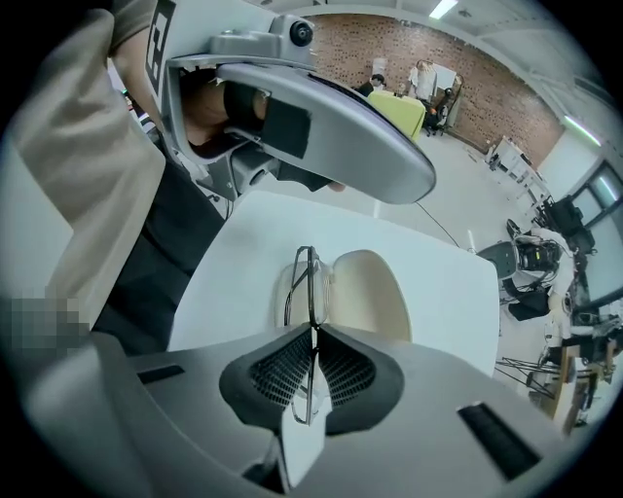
Q: how far away is pixel (364, 297) from the camera in this shot
A: approximately 18.3 cm
Q: From the viewpoint of this shot, is pixel (437, 345) under 39 cm away?
A: yes
Q: What distance separates pixel (285, 279) from the camera?
A: approximately 21.5 cm
Q: pixel (322, 213) further than 10 cm from cam
A: yes
Q: So how far is pixel (285, 279) from pixel (437, 345)?
A: approximately 25.7 cm
Q: Which is nearer in depth, pixel (443, 188) or pixel (338, 223)?
A: pixel (338, 223)
Q: Depth reading at pixel (360, 298)?
A: approximately 18.5 cm
